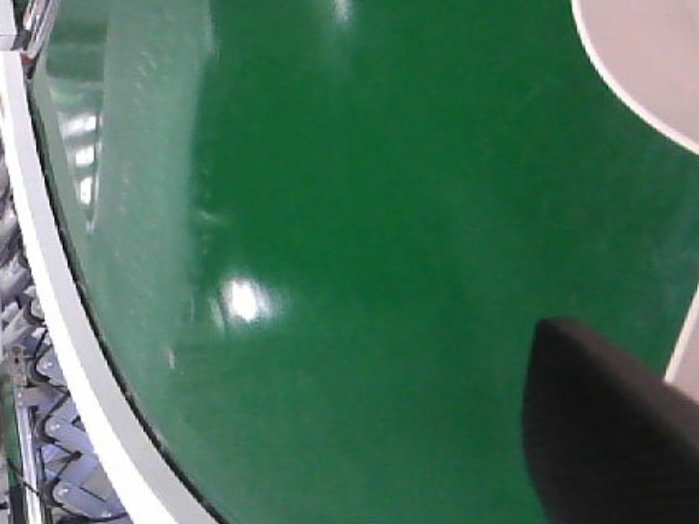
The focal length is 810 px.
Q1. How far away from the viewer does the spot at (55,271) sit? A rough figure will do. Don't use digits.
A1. one hundred ten centimetres

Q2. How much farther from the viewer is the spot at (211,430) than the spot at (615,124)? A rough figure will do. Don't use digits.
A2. forty centimetres

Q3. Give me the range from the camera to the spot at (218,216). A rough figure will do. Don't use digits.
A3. seventy centimetres

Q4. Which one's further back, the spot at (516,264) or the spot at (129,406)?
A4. the spot at (129,406)

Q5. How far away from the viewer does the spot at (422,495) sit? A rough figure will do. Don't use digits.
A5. fifty centimetres

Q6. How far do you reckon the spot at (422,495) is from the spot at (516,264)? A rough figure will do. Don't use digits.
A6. sixteen centimetres

